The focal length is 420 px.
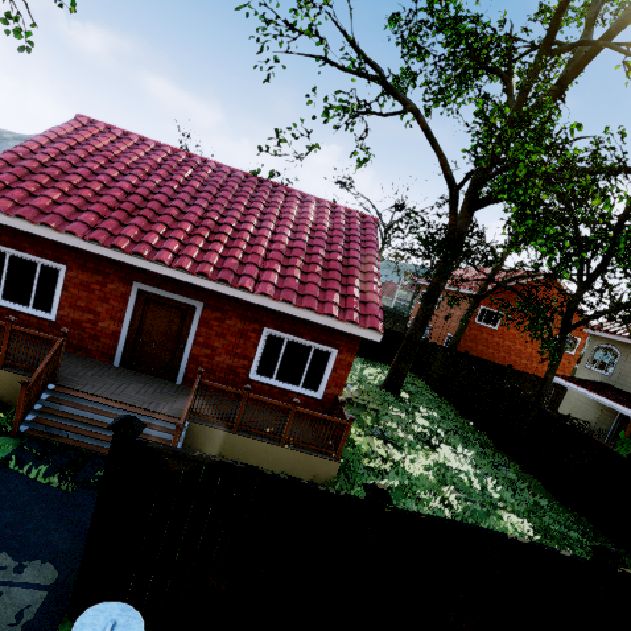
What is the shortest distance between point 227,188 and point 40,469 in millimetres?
9421

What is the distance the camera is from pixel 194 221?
11423 mm

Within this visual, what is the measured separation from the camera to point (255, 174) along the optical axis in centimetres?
1453

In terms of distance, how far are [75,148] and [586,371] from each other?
28123mm

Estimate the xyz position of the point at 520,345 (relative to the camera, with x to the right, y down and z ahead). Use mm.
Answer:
(16516, 2505, 34746)

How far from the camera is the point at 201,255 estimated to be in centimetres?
1044

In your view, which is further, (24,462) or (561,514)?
(561,514)

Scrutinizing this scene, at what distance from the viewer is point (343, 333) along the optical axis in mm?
10999

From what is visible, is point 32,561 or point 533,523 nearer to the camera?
point 32,561

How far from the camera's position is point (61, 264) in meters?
10.1

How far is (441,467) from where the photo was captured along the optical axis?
13362 millimetres

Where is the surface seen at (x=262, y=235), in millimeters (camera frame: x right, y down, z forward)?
(-1517, -2193, 11909)

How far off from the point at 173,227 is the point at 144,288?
5.83 feet

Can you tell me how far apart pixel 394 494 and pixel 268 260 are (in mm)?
6775

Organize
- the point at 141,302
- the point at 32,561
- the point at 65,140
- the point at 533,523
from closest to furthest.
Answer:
1. the point at 32,561
2. the point at 141,302
3. the point at 533,523
4. the point at 65,140

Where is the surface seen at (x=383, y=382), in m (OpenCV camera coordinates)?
(3.36, 3.38, 21.09)

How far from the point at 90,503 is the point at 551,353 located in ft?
46.0

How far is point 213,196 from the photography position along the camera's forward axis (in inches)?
507

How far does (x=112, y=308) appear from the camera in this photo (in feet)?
34.0

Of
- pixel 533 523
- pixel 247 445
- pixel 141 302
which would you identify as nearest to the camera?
pixel 247 445

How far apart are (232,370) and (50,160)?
7548 millimetres

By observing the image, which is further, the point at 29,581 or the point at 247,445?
the point at 247,445

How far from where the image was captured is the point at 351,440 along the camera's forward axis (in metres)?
12.6
